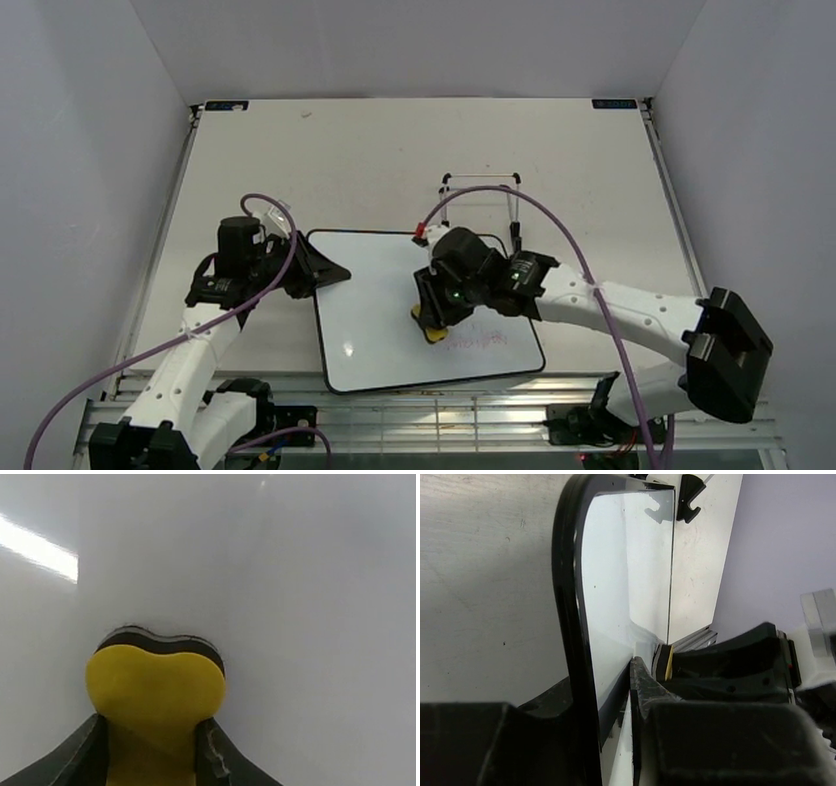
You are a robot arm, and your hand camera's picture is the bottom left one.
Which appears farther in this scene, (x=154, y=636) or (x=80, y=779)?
(x=154, y=636)

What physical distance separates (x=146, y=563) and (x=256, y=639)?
0.042 m

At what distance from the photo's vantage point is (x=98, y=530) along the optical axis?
5.29 inches

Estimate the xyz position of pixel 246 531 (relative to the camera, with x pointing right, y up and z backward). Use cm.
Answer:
(1.1, 2.8, -13.6)

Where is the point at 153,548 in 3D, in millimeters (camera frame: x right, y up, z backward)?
(-16, 24, -137)

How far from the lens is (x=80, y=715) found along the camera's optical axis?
159 millimetres

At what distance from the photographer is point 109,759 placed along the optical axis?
134 millimetres

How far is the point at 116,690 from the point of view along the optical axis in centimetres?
13.0

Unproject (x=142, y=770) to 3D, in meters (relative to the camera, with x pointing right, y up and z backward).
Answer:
(-0.020, -0.044, -0.139)

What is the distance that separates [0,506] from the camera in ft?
0.429

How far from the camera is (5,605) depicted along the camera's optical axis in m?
0.142

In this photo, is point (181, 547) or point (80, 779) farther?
point (181, 547)

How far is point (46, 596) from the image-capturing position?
0.464 feet

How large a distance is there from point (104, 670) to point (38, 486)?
0.180 feet

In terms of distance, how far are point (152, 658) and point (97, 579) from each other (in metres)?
0.032

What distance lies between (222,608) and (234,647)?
1.4 cm

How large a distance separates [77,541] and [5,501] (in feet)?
0.075

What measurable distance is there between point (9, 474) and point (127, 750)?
0.086 m

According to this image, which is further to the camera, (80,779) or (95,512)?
(95,512)

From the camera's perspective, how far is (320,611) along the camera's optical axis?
14.7 centimetres

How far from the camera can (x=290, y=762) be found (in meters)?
0.170
